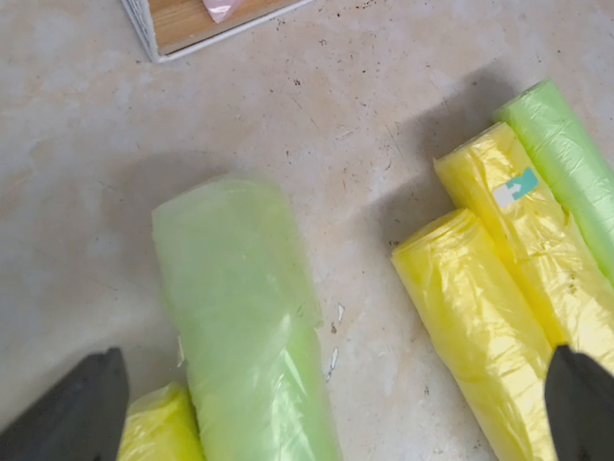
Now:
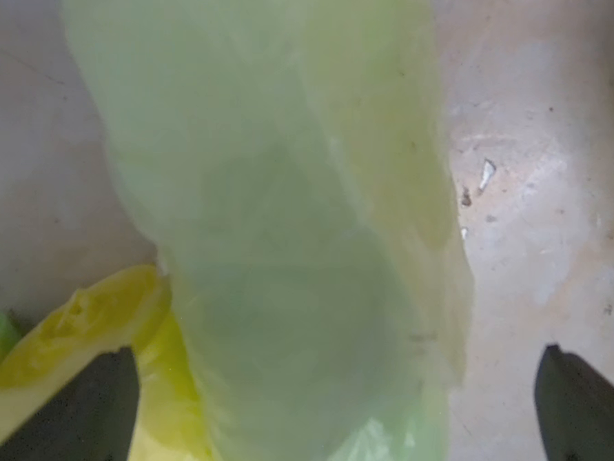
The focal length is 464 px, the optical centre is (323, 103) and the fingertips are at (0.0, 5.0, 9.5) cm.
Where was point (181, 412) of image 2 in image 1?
[188, 445]
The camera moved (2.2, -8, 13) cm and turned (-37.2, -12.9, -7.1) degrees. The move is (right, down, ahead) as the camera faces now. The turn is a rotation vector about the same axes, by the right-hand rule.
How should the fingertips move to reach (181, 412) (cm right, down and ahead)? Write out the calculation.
In image 1: (188, 445)
Lens distortion: small
Without the rotation = (188, 445) rotated by (37.2, 12.9, 7.1) degrees = (298, 83)
Parallax in y = 83 − 412 = -329 px
Pixels from centre = 83 − 103 = -20 px
Depth = (focal length × move down − pixels from centre × move ahead) / parallax = (464 × (-8) − (-20) × 13) / (-329) = (-3712 − (-260)) / (-329) = -3452 / (-329) = 10.5 cm
Right of the camera ≈ -3.2 cm
Down from the camera ≈ 6.5 cm
Offset = (right, down, depth) − fingertips = (-3.2, 6.5, 10.5) − (0.0, 5.0, 9.5) = (-3.2, 1.5, 1.0) cm
Is that point where the fingertips would close? maybe
